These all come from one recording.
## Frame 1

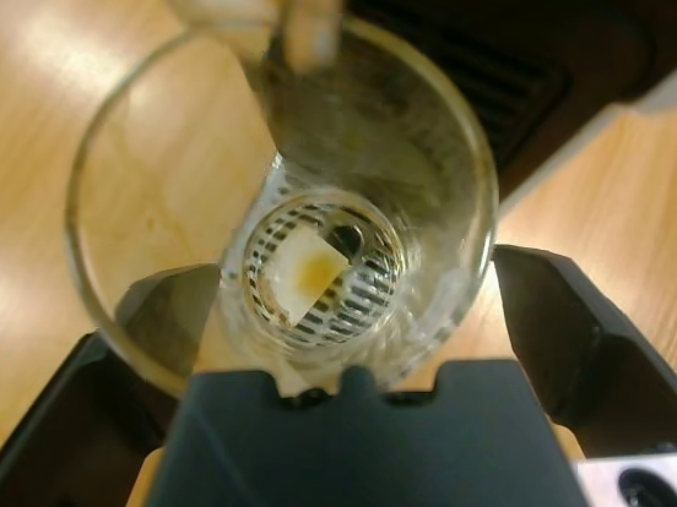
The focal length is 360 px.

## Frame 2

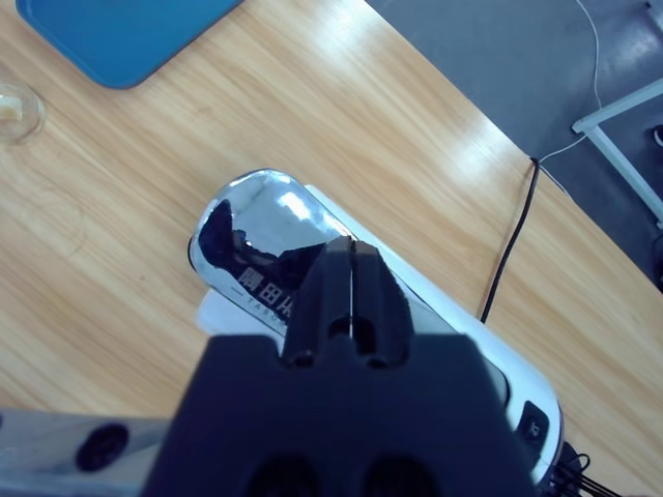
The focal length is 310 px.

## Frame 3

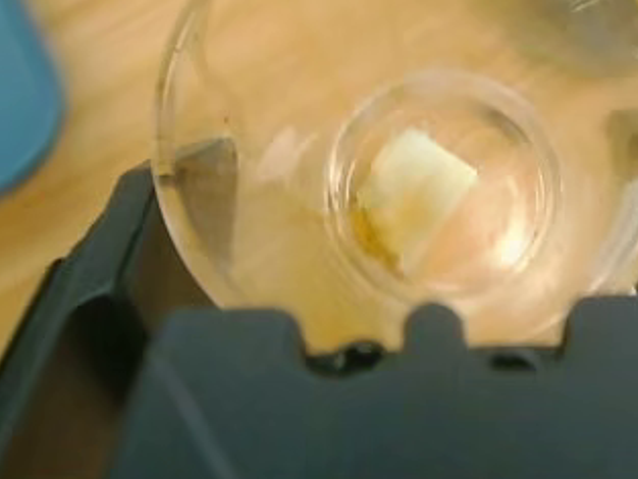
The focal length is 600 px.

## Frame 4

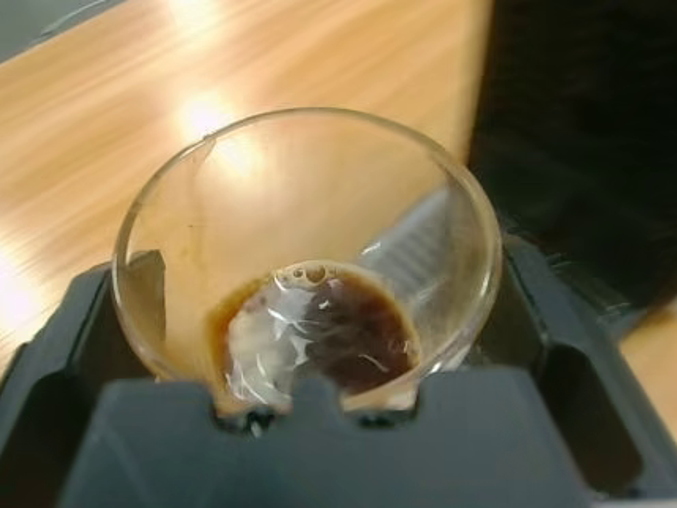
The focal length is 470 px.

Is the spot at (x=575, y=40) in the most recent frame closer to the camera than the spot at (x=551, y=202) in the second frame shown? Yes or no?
Yes

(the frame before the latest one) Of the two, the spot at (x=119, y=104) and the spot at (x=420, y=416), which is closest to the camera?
spot at (x=420, y=416)

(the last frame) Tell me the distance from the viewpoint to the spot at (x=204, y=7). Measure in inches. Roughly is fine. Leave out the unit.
14

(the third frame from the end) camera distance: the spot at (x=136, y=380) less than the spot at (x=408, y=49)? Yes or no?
Yes

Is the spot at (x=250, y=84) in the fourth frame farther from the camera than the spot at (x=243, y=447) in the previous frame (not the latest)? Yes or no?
Yes

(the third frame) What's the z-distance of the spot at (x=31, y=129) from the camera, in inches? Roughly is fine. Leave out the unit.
9

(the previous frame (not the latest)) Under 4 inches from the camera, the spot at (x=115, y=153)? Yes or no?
No

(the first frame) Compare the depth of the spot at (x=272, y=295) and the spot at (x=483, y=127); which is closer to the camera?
spot at (x=483, y=127)

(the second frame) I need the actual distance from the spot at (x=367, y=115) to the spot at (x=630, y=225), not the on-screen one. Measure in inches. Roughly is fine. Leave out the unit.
70

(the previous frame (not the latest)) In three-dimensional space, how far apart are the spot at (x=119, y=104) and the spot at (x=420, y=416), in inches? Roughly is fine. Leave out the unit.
8

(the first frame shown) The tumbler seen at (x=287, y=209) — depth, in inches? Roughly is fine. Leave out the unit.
6

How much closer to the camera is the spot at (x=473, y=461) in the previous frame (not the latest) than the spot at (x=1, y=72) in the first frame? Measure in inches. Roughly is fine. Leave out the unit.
6

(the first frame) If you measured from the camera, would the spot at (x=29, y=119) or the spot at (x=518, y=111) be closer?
spot at (x=518, y=111)

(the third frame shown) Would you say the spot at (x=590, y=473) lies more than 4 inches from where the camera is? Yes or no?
No

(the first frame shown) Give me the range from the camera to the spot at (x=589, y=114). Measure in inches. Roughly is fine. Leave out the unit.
3

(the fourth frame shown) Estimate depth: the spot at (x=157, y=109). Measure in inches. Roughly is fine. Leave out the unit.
12

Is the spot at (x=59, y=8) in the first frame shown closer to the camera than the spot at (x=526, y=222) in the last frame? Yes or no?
No

